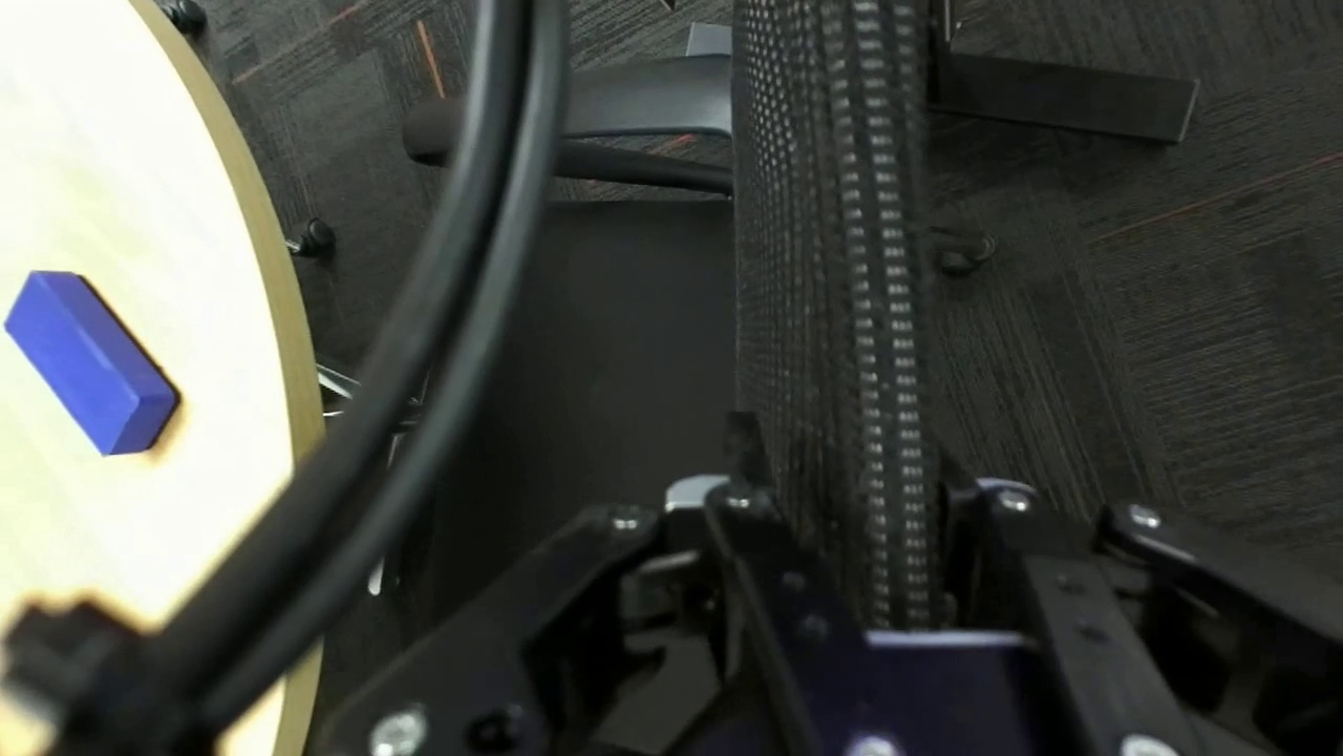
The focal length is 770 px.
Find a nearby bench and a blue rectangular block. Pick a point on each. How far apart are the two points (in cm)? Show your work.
Nearby bench: pixel (190, 211), depth ~ 46.6 cm
Blue rectangular block: pixel (92, 361), depth ~ 46.7 cm
Difference in the image plane ~ 10.9 cm
Depth difference = 46.7 - 46.6 = 0.1 cm
Distance = sqrt(difference in the image plane**2 + depth difference**2) = sqrt(10.9**2 + 0.1**2) = 10.9 cm
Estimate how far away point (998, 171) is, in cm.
101.6
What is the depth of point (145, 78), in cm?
47.0
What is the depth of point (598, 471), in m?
0.668
